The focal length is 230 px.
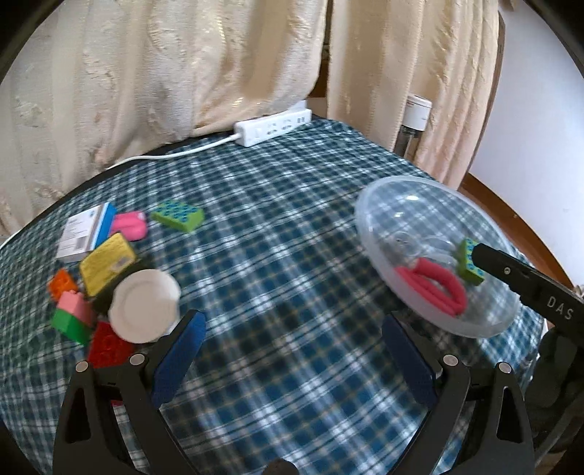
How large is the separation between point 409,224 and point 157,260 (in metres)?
0.29

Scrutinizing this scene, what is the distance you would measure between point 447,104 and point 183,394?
1.23m

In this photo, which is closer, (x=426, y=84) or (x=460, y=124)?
(x=426, y=84)

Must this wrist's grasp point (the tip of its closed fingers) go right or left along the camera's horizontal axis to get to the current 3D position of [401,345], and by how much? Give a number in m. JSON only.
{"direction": "right", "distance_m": 0.048}

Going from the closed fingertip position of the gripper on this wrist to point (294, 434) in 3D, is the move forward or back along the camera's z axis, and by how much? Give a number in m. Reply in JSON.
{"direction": "back", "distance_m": 0.020}

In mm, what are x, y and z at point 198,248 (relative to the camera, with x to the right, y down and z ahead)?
(-94, 1, 211)

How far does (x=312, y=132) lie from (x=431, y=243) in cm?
33.4

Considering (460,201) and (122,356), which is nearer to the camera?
(122,356)

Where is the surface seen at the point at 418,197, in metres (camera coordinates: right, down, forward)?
(0.185, -0.073, 0.288)

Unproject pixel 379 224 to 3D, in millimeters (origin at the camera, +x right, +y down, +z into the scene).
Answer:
(101, -27, 248)

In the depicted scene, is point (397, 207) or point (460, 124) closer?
point (397, 207)

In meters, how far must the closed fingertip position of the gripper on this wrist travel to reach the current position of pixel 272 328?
0.05

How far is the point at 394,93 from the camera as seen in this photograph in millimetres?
419

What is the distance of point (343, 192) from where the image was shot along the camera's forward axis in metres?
0.28

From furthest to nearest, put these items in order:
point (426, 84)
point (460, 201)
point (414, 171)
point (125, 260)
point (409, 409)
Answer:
point (426, 84)
point (414, 171)
point (460, 201)
point (125, 260)
point (409, 409)

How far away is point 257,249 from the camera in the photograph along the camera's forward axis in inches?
8.42

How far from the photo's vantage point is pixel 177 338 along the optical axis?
0.263 feet

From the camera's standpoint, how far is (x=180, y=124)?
0.33 m

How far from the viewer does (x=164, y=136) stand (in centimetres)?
34.5

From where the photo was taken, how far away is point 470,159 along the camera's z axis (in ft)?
3.32

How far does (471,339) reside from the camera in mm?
150

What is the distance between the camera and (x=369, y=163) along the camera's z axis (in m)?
0.35

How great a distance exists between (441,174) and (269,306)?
130.8cm

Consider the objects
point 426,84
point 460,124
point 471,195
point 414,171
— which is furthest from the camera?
point 471,195

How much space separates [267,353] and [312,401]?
0.05 meters

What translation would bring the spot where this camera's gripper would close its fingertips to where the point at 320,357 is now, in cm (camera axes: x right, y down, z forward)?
(2.1, 4.5, 1.9)

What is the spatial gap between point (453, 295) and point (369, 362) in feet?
0.34
